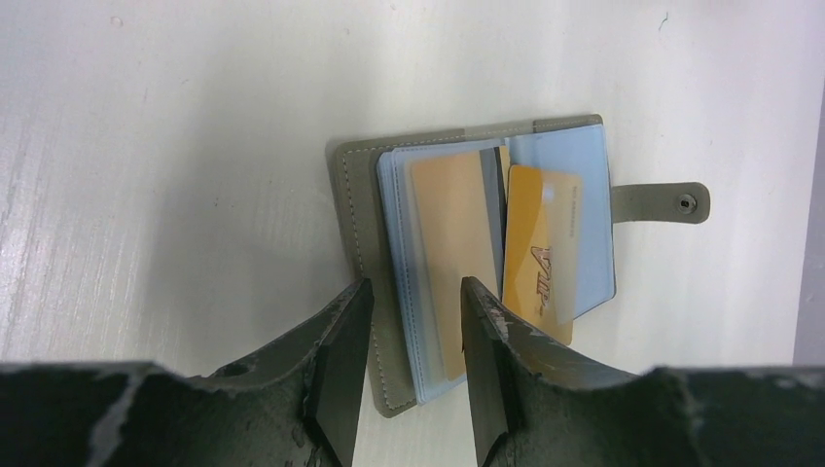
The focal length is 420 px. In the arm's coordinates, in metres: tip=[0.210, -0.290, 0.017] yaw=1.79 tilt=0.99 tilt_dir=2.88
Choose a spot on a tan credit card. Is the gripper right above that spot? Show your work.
Tan credit card: at (448, 180)
Going straight down, the gripper lands at: (408, 285)
Error right in the picture ≈ 0.017 m
Error up in the picture ≈ 0.038 m
Picture right, in the arm's axes = (cos(yaw), sin(yaw)) = (cos(1.79), sin(1.79)) = (-0.217, 0.976)
Picture up, in the arm's axes = (-sin(yaw), cos(yaw)) = (-0.976, -0.217)
Move = error right × picture right + error up × picture up = 0.017 × (-0.217, 0.976) + 0.038 × (-0.976, -0.217) = (-0.041, 0.008) m
Goal = tip + move = (0.210, -0.290) + (-0.041, 0.008) = (0.169, -0.282) m
Length of the move = √((-0.041)² + 0.008²) = 0.042 m
Lined up (within 0.02 m)? 0.042 ≥ 0.02, so no
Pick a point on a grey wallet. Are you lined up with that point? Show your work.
Grey wallet: at (665, 201)
Going straight down, the gripper lands at: (408, 285)
Error right in the picture ≈ 0.147 m
Error up in the picture ≈ 0.031 m
Picture right, in the arm's axes = (cos(yaw), sin(yaw)) = (cos(1.79), sin(1.79)) = (-0.217, 0.976)
Picture up, in the arm's axes = (-sin(yaw), cos(yaw)) = (-0.976, -0.217)
Move = error right × picture right + error up × picture up = 0.147 × (-0.217, 0.976) + 0.031 × (-0.976, -0.217) = (-0.062, 0.137) m
Goal = tip + move = (0.210, -0.290) + (-0.062, 0.137) = (0.148, -0.153) m
Length of the move = √((-0.062)² + 0.137²) = 0.150 m
Lined up (within 0.02 m)? 0.150 ≥ 0.02, so no
